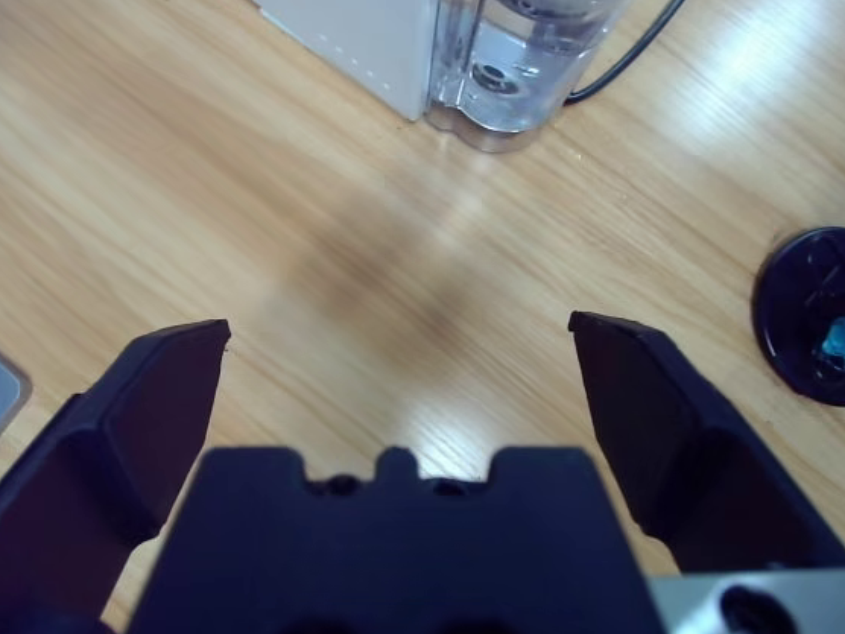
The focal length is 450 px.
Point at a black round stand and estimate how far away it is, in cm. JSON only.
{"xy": [813, 315], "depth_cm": 26.2}
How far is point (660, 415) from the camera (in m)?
0.082
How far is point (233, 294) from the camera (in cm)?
27.6
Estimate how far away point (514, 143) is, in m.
0.273
